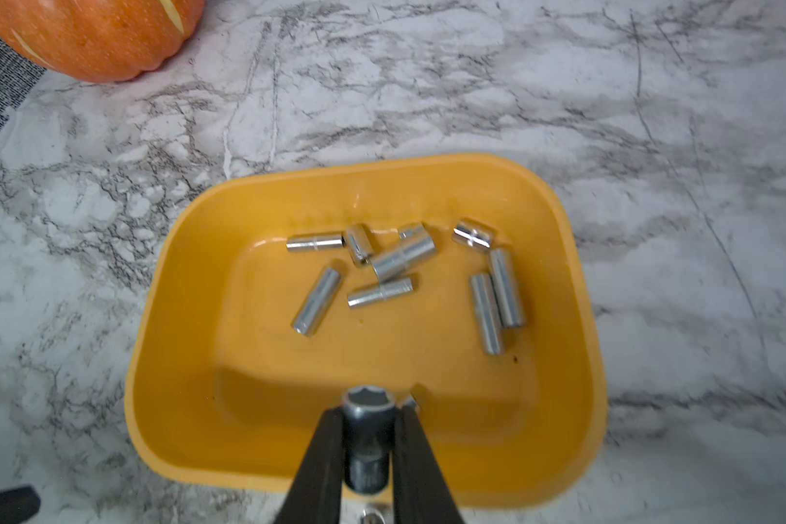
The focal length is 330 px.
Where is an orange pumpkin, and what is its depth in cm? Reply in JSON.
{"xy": [89, 16], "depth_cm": 32.2}
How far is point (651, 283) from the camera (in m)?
0.21
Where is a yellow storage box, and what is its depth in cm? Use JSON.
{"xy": [195, 364], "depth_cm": 22.4}
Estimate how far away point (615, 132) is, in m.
0.25
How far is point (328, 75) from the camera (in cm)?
34.1
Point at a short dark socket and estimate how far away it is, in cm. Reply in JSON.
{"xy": [370, 407], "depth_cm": 8.7}
